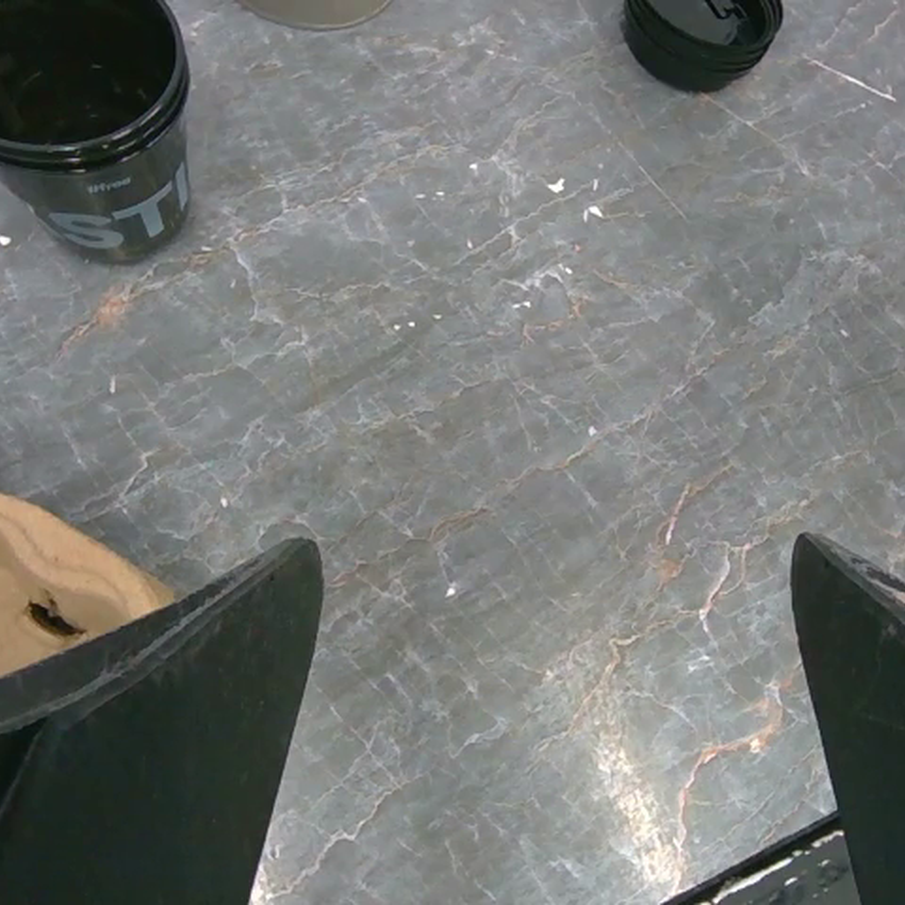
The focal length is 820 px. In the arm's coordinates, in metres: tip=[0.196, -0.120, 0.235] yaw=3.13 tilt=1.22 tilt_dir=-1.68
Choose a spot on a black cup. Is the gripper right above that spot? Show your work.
Black cup: pixel (48, 80)
Where the gripper would land: (432, 658)
Error right in the picture ≈ -0.173 m
Error up in the picture ≈ 0.222 m
Picture right, in the arm's axes = (cos(yaw), sin(yaw)) = (cos(3.13), sin(3.13)) = (-1.000, 0.012)
Picture up, in the arm's axes = (-sin(yaw), cos(yaw)) = (-0.012, -1.000)
Move = error right * picture right + error up * picture up = -0.173 * (-1.000, 0.012) + 0.222 * (-0.012, -1.000) = (0.170, -0.224) m
Target = tip + move = (0.196, -0.120) + (0.170, -0.224) = (0.366, -0.344) m
Distance to move = sqrt(0.170^2 + (-0.224)^2) = 0.281 m
Lined up (within 0.02 m)? 0.281 >= 0.02, so no
